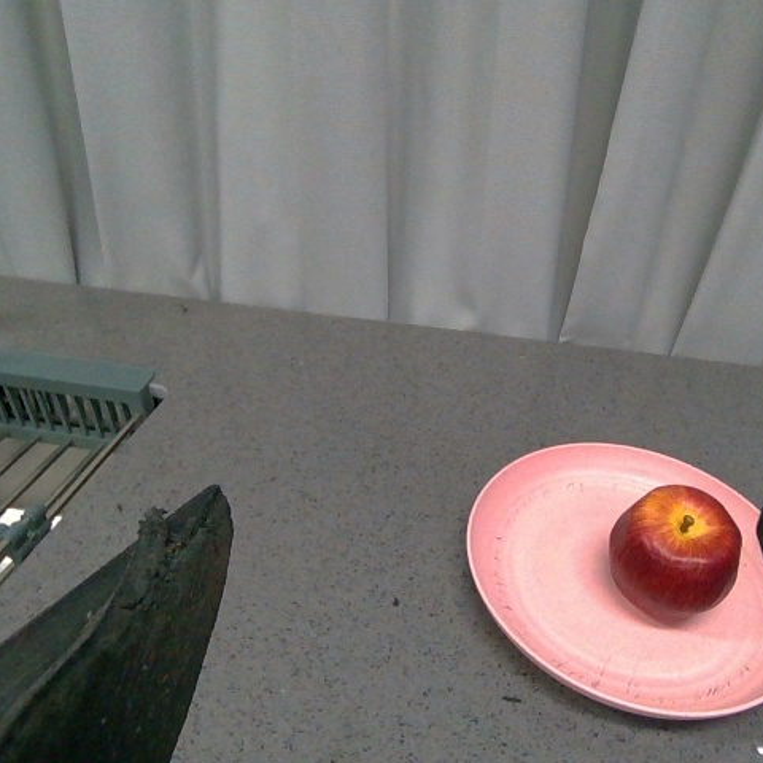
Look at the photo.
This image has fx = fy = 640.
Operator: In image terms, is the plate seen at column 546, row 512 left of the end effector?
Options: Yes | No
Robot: No
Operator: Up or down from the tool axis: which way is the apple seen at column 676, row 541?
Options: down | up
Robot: down
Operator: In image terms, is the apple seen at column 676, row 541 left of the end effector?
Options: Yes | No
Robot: No
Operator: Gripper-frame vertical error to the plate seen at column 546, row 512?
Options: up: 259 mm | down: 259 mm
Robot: down: 259 mm
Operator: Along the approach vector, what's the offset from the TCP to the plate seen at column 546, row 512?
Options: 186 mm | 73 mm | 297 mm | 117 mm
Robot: 297 mm
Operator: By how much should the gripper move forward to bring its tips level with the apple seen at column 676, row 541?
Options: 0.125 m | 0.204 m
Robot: 0.204 m
